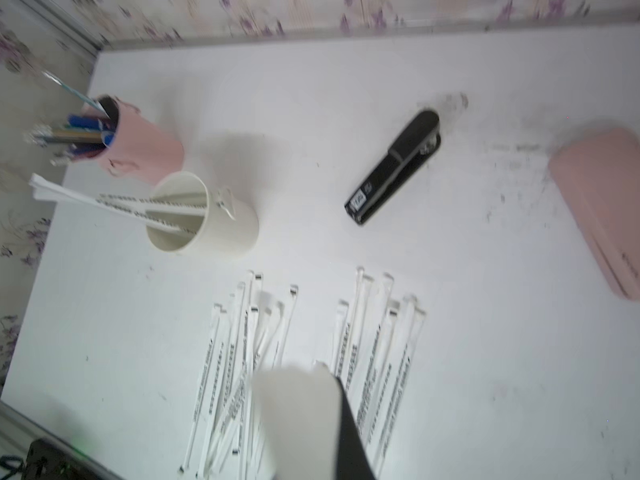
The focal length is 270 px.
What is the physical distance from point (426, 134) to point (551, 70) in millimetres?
187

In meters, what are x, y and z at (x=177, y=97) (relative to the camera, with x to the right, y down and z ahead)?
(-0.271, -0.253, 0.504)

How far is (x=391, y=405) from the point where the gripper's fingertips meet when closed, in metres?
0.28

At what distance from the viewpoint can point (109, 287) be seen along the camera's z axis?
0.49 meters

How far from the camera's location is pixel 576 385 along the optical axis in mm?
284

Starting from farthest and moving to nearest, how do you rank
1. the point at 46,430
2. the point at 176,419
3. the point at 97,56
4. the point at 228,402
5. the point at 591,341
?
the point at 97,56, the point at 46,430, the point at 176,419, the point at 228,402, the point at 591,341

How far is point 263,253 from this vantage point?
0.41 metres

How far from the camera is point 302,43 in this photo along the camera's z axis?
44.3cm

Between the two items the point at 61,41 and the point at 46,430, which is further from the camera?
the point at 61,41

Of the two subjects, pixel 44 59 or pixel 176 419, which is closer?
pixel 176 419

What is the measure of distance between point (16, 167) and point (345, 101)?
690 mm

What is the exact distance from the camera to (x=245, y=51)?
47.5 cm

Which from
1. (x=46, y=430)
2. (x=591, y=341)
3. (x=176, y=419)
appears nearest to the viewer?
(x=591, y=341)

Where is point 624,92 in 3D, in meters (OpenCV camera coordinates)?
(0.348, -0.157, 0.308)

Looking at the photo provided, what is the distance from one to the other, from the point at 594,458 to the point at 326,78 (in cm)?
53.4

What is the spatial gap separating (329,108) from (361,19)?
0.15m

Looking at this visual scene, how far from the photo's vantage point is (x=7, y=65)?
1.692 feet

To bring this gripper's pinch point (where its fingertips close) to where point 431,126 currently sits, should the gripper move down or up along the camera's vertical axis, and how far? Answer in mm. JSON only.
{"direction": "up", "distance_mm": 169}

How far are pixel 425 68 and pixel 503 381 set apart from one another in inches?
15.05

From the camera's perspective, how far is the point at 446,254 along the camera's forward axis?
0.34 metres

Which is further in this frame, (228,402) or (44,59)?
(44,59)

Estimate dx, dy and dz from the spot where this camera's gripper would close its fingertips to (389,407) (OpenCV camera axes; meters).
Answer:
(0.084, 0.139, 0.234)

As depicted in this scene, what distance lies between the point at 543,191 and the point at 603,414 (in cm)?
22.2

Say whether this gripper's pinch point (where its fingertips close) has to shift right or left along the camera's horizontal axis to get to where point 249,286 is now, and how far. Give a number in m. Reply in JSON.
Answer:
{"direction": "left", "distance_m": 0.106}

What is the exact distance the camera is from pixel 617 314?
28.3 centimetres

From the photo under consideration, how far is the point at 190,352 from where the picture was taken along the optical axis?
419mm

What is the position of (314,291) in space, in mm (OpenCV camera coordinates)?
(-8, 67, 377)
